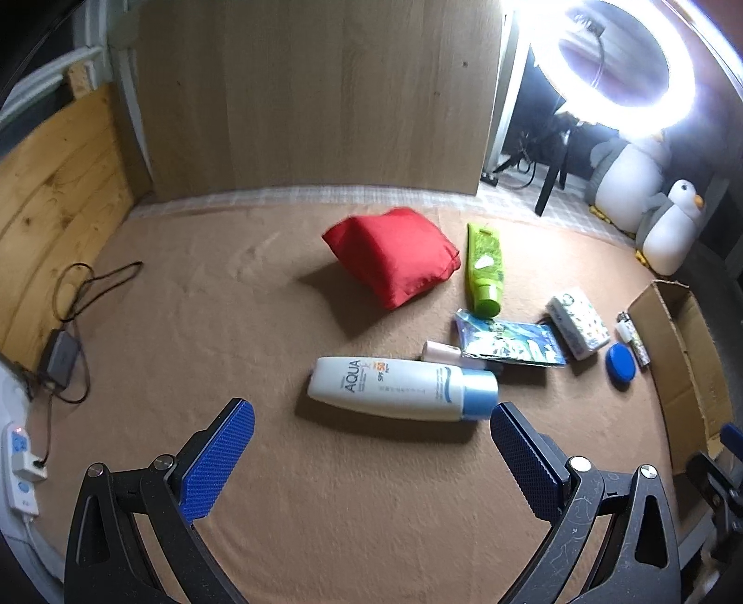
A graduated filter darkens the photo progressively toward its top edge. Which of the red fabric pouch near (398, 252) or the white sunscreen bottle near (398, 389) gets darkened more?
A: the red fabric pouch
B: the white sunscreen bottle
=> A: the red fabric pouch
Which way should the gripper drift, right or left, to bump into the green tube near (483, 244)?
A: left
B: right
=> B: right
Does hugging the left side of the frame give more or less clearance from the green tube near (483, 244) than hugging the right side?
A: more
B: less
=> A: more
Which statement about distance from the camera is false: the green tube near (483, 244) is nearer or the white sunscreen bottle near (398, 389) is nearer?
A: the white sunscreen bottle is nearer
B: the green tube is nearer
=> B: the green tube is nearer
